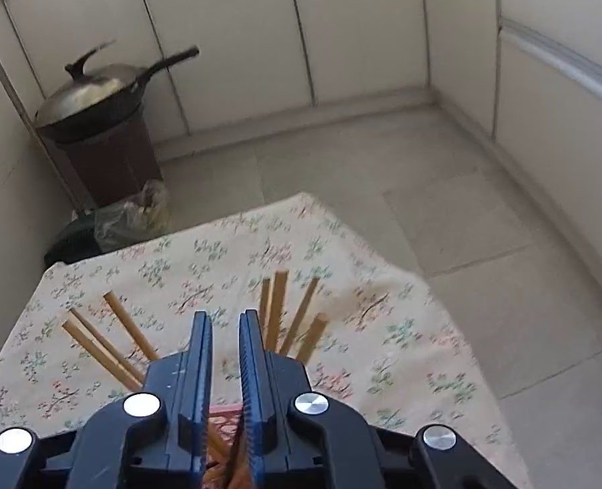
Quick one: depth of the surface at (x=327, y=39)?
111cm
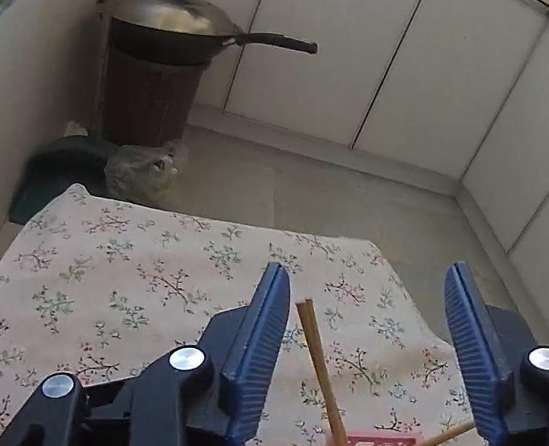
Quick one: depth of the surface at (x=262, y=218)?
110cm
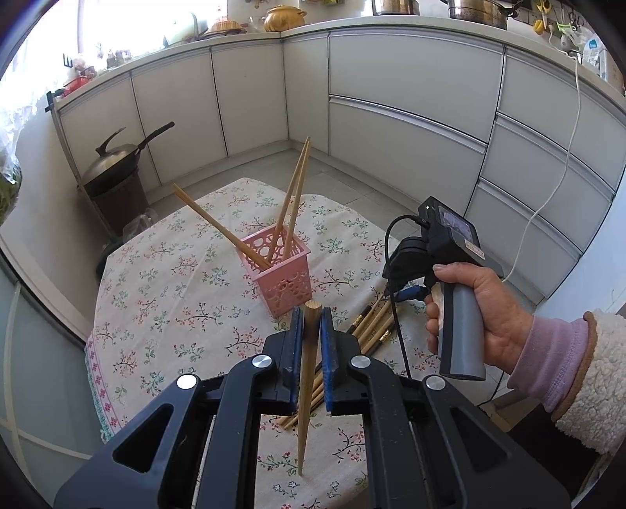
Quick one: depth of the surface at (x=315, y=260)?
42cm
